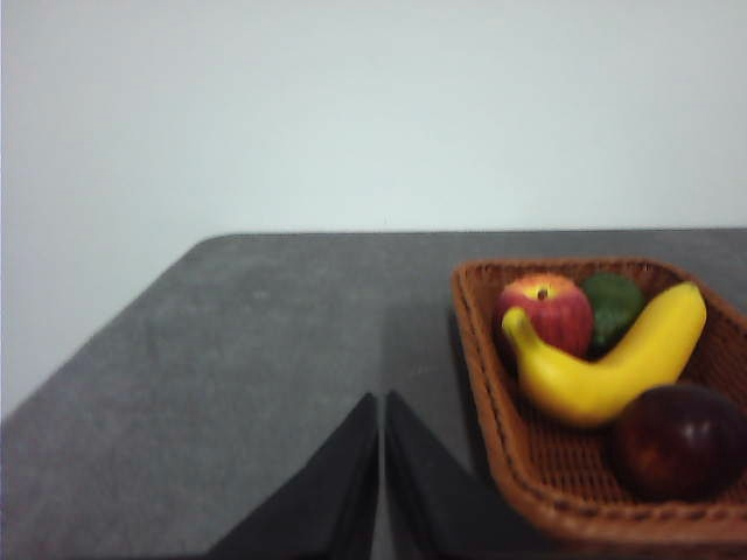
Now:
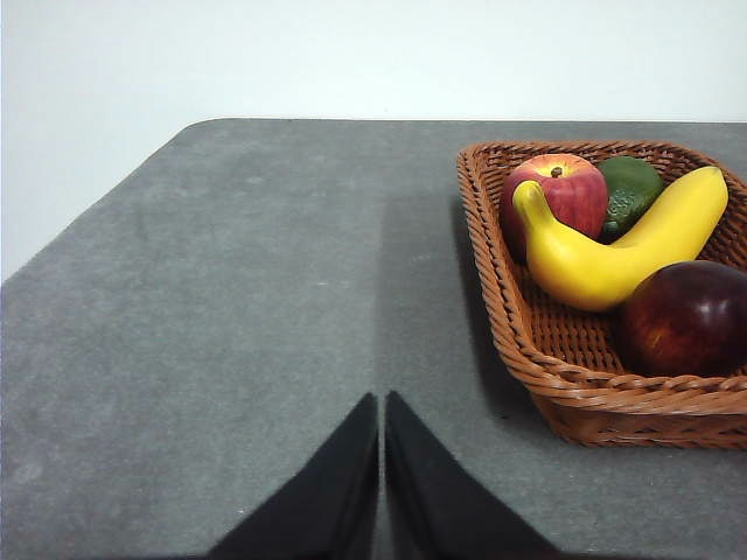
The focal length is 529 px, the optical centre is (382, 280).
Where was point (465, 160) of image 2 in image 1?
[458, 278]
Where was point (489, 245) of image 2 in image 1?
[482, 368]
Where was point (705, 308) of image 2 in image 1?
[688, 431]
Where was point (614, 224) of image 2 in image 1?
[601, 338]
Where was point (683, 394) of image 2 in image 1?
[671, 522]
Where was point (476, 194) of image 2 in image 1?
[469, 314]
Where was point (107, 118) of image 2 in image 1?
[124, 235]
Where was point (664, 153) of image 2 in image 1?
[645, 269]
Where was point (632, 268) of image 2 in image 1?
[618, 389]
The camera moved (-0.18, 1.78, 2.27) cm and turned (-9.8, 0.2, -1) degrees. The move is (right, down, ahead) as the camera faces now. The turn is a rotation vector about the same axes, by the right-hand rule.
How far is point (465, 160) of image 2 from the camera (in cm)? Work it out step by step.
Match in image 1: (458, 278)
Lens distortion: small
With the camera's turn undone = (458, 278) rotated by (9.8, -0.2, 1) degrees = (458, 188)
Shift in y = 188 - 160 = 28 px
Pixels from centre = 188 - 280 = -92 px
Depth = (focal length * move down - pixels from centre * move ahead) / shift = (529 * 1.78 - (-92) * 2.27) / 28 = (941.62 - (-208.84)) / 28 = 1150.46 / 28 = 41.1 cm
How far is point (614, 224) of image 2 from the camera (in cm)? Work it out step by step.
Match in image 1: (601, 338)
Lens distortion: small
With the camera's turn undone = (601, 338) rotated by (9.8, -0.2, 1) degrees = (598, 251)
Shift in y = 251 - 224 = 27 px
Pixels from centre = 251 - 280 = -29 px
Depth = (focal length * move down - pixels from centre * move ahead) / shift = (529 * 1.78 - (-29) * 2.27) / 27 = (941.62 - (-65.83)) / 27 = 1007.45 / 27 = 37.3 cm
